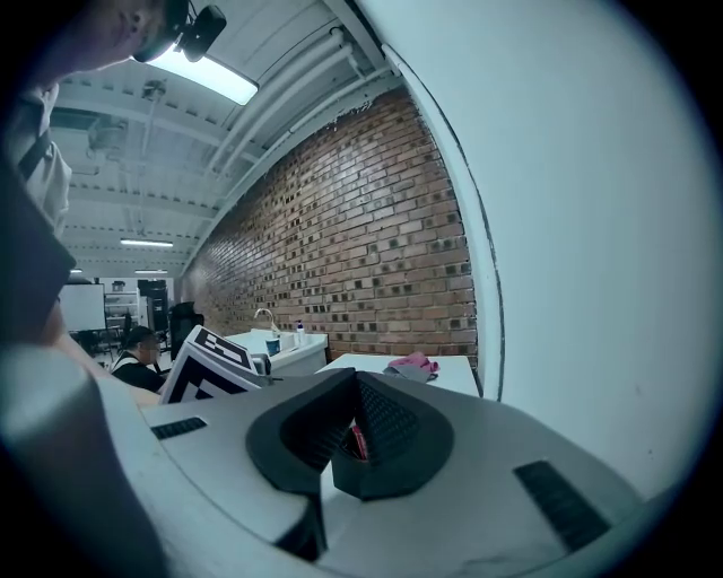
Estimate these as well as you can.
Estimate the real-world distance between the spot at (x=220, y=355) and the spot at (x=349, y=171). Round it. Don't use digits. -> One hundred twenty-two centimetres.
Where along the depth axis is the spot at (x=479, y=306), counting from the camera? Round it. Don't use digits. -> Sixty centimetres.
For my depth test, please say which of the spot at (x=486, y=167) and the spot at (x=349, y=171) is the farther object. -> The spot at (x=349, y=171).
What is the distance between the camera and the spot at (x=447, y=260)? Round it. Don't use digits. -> Seventy-five centimetres.
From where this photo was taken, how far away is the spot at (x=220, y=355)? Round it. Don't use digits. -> Eleven centimetres.
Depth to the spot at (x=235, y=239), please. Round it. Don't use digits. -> One hundred eighty-eight centimetres.
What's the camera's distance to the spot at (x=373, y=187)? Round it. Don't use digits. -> Ninety-three centimetres.
